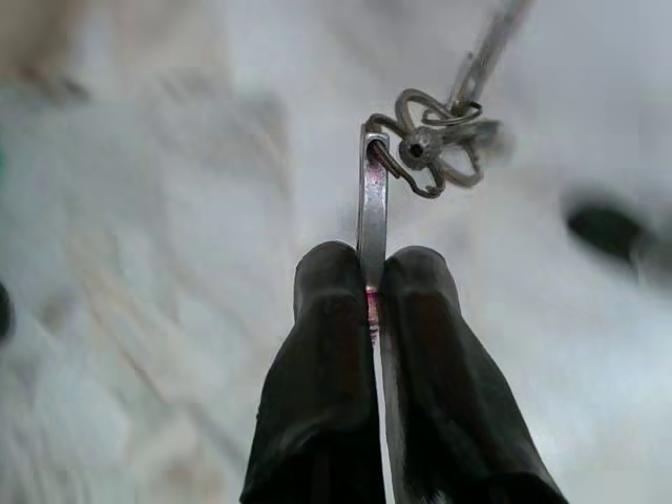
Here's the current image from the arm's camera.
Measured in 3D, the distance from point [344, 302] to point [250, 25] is 92.0 centimetres.
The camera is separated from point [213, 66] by 88.3 centimetres.
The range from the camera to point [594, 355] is 61.2 centimetres.
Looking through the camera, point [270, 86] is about 83.8 centimetres away.
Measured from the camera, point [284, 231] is 84.0 centimetres away.
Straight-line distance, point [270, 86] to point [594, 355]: 73.2 centimetres.
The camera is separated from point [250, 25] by 84.7 centimetres.
